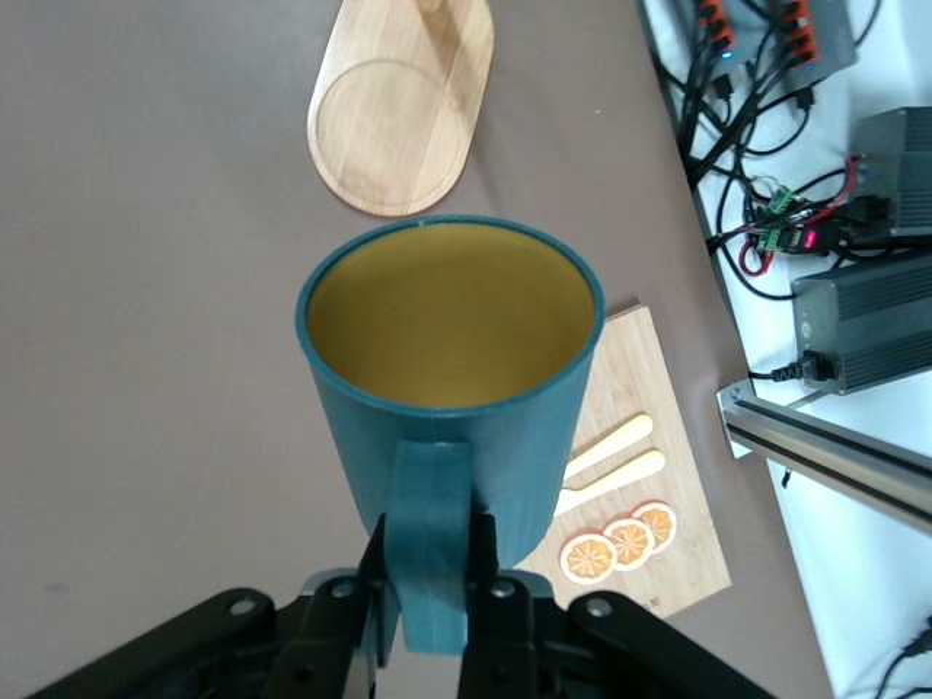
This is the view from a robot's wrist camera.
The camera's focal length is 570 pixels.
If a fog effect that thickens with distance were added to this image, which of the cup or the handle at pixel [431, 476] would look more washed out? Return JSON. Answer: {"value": "the cup"}
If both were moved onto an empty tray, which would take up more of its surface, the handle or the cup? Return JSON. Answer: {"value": "the cup"}
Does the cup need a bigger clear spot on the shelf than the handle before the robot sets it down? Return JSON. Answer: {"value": "yes"}
